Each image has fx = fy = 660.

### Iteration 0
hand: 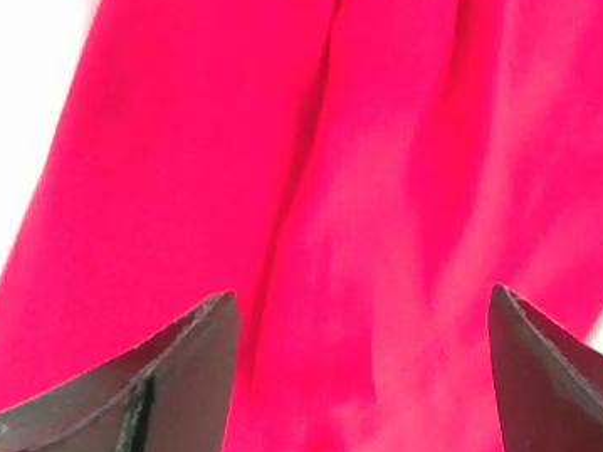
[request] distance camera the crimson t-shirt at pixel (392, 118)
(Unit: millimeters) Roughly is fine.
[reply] 219 mm
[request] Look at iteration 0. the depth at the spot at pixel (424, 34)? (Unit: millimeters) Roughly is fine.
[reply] 212 mm

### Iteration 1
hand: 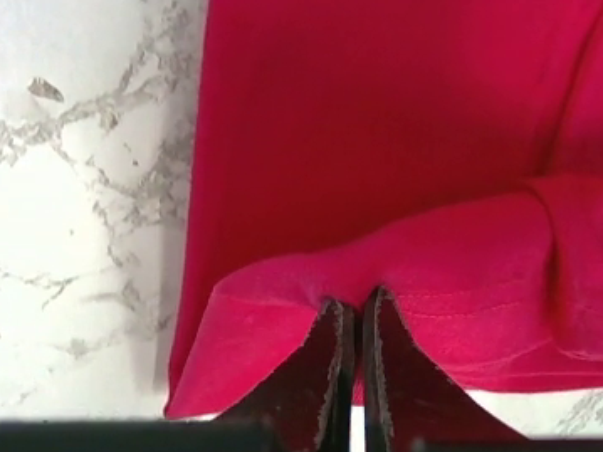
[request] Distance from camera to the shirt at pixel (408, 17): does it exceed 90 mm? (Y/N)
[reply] Y

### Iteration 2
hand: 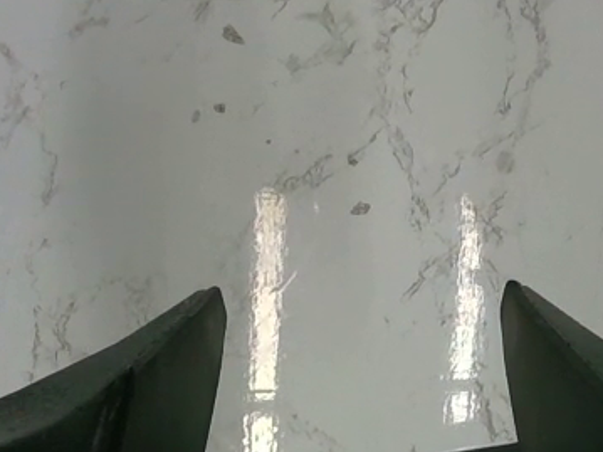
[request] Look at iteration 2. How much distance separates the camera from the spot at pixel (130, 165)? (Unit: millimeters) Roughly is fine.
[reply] 295 mm
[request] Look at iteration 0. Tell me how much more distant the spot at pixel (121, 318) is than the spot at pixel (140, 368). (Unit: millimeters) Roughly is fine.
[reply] 112 mm
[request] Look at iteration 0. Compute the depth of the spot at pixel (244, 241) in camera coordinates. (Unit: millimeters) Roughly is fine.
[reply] 216 mm
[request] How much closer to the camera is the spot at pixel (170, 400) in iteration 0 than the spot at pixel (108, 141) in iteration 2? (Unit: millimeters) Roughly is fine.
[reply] 194 mm
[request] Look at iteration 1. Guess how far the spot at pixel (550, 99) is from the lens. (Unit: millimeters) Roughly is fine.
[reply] 226 mm
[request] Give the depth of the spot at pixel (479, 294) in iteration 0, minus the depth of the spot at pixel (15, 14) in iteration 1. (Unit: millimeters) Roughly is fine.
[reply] 84 mm
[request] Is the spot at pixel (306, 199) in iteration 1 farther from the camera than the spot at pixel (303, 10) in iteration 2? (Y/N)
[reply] N
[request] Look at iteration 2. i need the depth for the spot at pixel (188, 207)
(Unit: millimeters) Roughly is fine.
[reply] 306 mm
